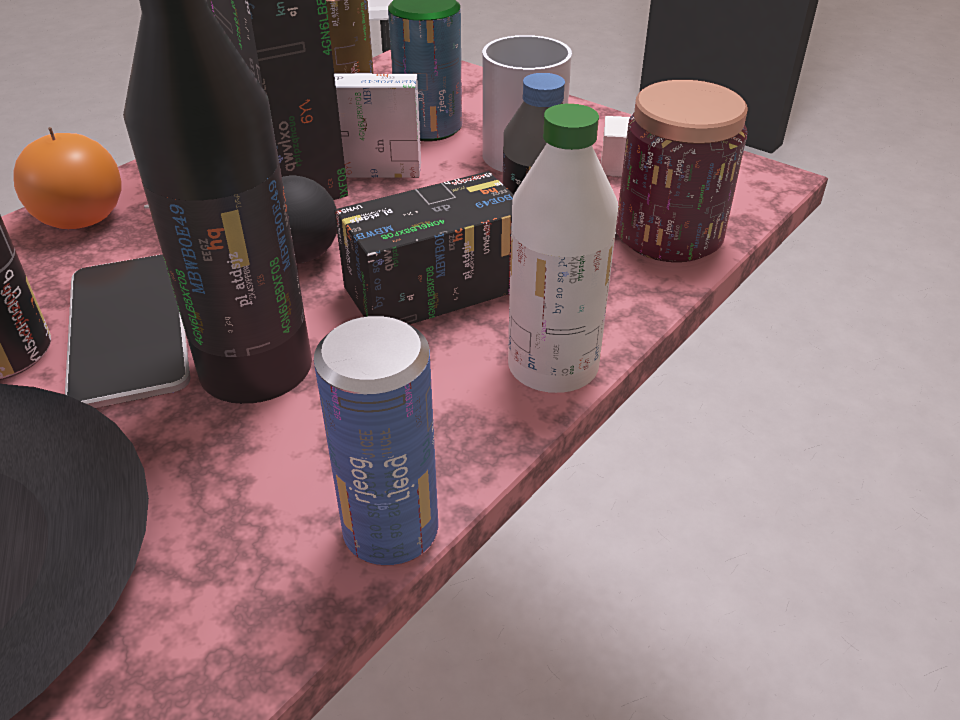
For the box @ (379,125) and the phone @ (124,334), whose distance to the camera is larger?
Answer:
the box
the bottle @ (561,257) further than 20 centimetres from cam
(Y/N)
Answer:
Y
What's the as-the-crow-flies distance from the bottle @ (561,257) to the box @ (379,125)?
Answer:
32.0 centimetres
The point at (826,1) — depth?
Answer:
331.0 centimetres
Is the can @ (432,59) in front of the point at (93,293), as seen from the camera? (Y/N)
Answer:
N
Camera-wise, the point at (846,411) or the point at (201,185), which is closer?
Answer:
the point at (201,185)
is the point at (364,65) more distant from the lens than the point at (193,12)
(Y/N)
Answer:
Y
